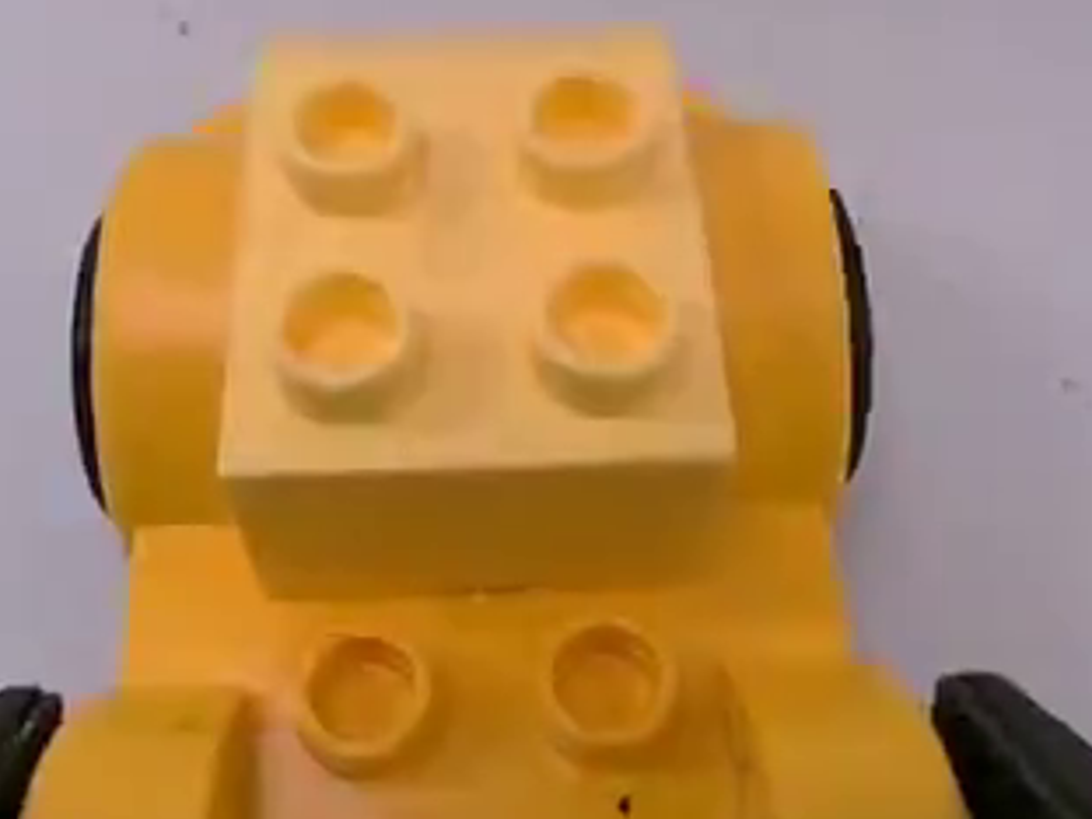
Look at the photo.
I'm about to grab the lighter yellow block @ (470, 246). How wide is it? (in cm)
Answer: 3.0 cm.
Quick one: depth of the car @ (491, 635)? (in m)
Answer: 0.086 m.
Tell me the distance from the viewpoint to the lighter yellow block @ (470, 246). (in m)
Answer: 0.087 m.
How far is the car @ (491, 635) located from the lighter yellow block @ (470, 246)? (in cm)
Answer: 2.4 cm.
